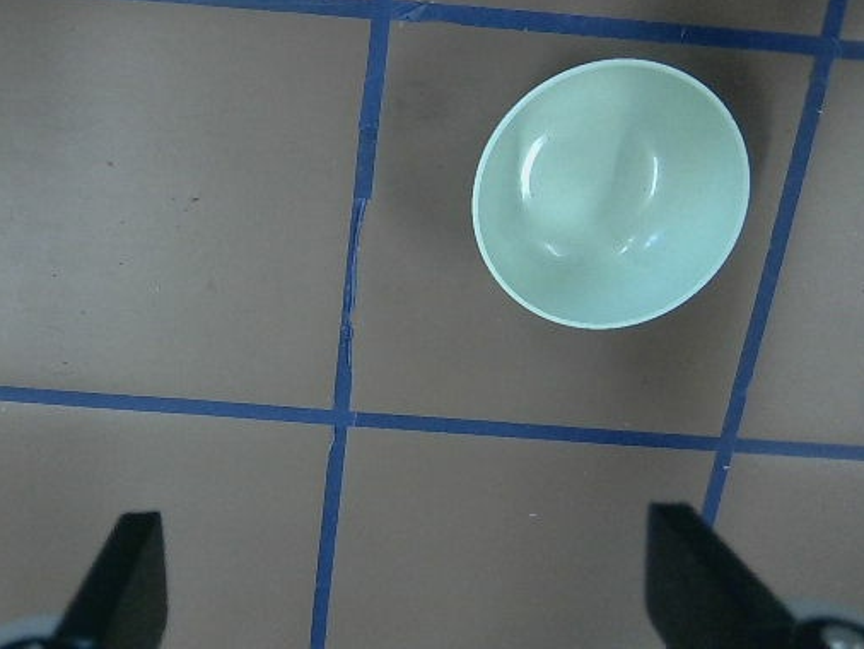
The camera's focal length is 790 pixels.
width of the green bowl at 608,204? Reply in plain English.
The green bowl at 608,204 measures 136 millimetres across.

